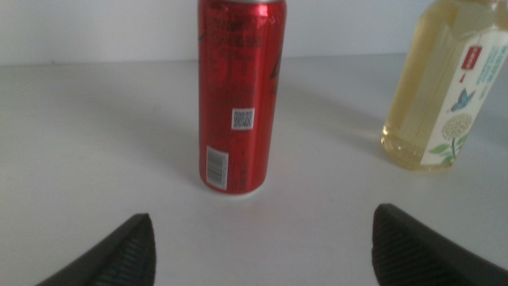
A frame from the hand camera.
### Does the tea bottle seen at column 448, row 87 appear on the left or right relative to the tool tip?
Hmm, right.

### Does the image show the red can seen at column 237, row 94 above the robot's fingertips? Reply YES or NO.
YES.

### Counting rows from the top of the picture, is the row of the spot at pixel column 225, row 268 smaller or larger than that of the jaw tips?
The row number is larger for the spot at pixel column 225, row 268.

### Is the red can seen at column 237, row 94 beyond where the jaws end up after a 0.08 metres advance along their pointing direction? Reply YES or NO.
YES

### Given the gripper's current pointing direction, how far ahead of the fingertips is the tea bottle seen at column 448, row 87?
Looks like 0.185 metres.

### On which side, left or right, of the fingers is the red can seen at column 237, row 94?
Pretty sure it's left.

